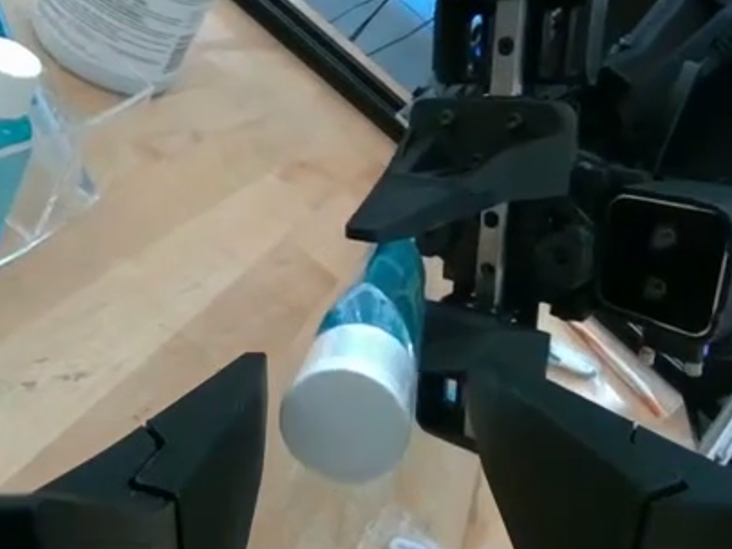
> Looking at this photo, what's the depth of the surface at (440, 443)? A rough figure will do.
Approximately 36 cm.
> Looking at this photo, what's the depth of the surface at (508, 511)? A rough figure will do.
Approximately 9 cm.
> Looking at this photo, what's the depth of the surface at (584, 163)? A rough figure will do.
Approximately 22 cm.
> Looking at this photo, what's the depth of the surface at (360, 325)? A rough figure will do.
Approximately 11 cm.
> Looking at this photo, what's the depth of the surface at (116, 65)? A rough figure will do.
Approximately 37 cm.
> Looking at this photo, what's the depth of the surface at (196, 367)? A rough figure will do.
Approximately 28 cm.
